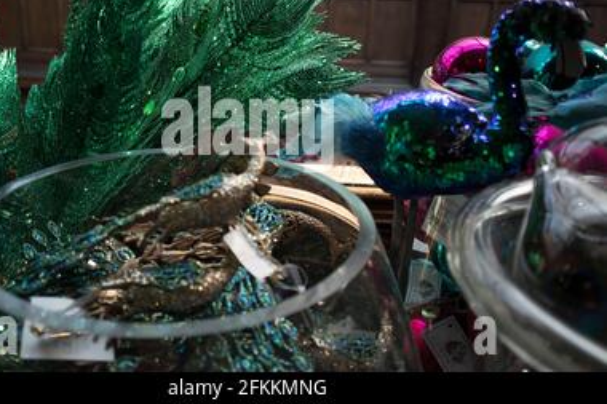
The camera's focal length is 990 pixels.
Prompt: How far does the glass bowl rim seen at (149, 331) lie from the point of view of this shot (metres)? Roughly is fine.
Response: That's 0.52 metres.

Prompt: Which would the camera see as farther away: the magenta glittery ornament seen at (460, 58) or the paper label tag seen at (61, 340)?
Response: The magenta glittery ornament, I'd say.

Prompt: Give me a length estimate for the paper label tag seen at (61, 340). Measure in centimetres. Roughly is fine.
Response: About 5 centimetres, I think.

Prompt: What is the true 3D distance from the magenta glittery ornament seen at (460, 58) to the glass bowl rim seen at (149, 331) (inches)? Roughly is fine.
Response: ~21 inches

